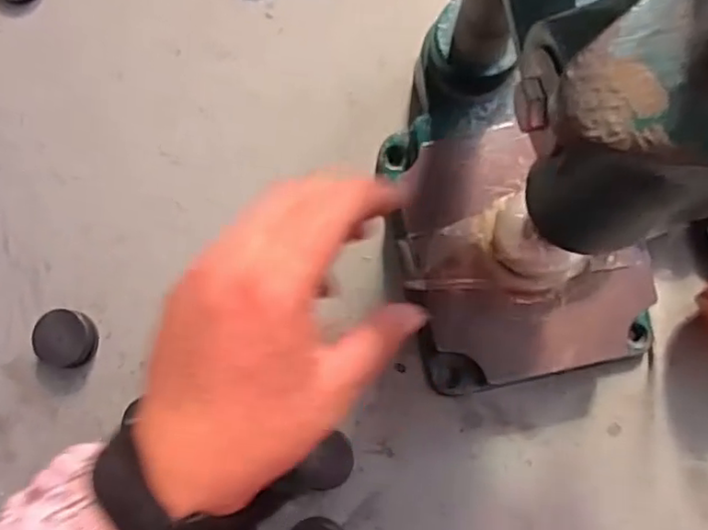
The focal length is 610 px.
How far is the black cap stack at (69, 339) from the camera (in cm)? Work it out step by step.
Edges: (31, 338), (99, 338)
Physical size ≈ 3.9 cm
Size in pixels = 99 − 31 = 68 px
Depth = focal length × physical size ÷ size in pixels = 610 × 3.9 ÷ 68 = 35.0 cm
